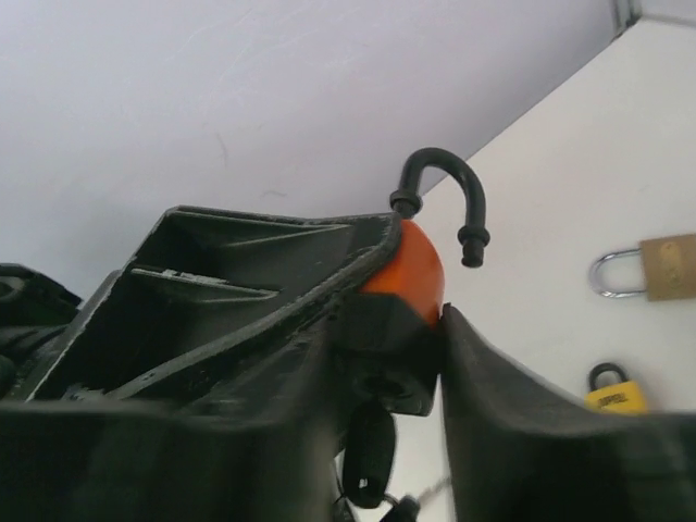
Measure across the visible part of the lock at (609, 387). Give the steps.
Real span ≈ 4.3 cm
Edge pixels: (589, 385), (641, 391)
Span in pixels = √((641 − 589)² + (391 − 385)²) = 52 px
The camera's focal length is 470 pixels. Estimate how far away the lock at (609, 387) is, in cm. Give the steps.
Depth = focal length × real span / span in pixels = 470 × 4.3 / 52 = 38.9 cm
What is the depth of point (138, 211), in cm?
59.8
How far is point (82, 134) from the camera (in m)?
0.526
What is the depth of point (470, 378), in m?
0.088
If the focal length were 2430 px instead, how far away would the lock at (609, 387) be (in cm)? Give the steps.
Depth = focal length × real span / span in pixels = 2430 × 4.3 / 52 = 200.9 cm
